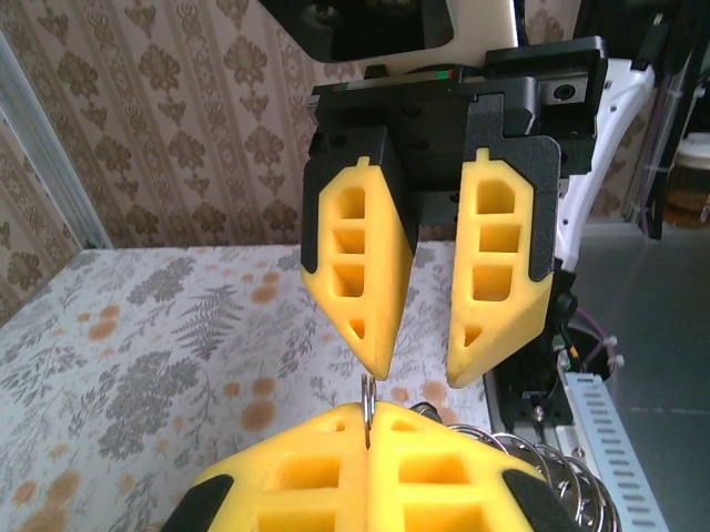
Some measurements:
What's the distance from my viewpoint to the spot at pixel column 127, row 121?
728 mm
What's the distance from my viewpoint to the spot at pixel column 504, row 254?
115 mm
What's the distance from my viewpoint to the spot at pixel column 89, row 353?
594 mm
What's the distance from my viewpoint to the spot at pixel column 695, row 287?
590 mm
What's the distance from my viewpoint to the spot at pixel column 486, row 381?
496 mm
